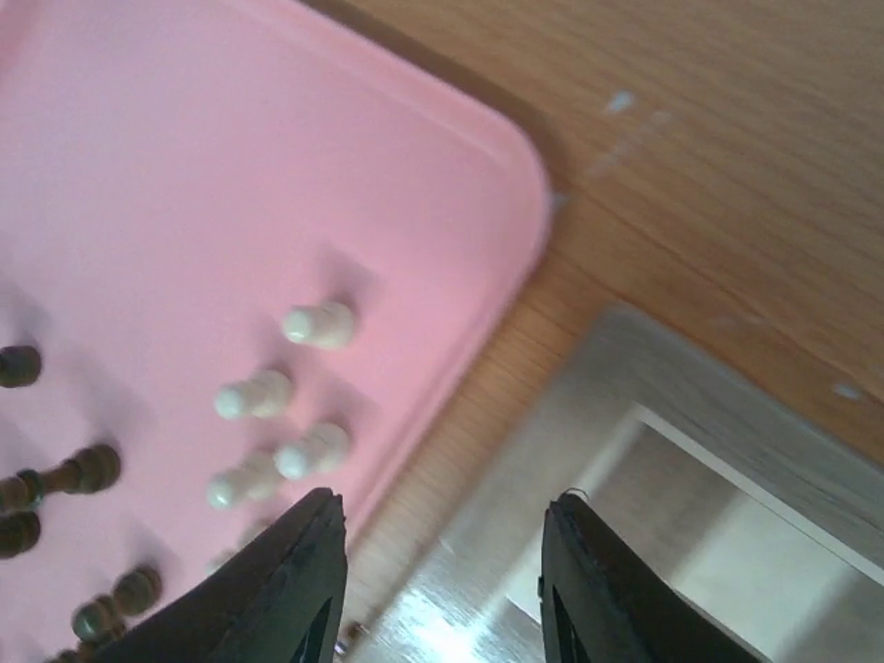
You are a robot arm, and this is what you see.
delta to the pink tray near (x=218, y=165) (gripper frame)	3.3 inches left; 1.6 inches up; 5.0 inches forward
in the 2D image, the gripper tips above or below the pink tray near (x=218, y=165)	below
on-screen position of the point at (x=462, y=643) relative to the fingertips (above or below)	below
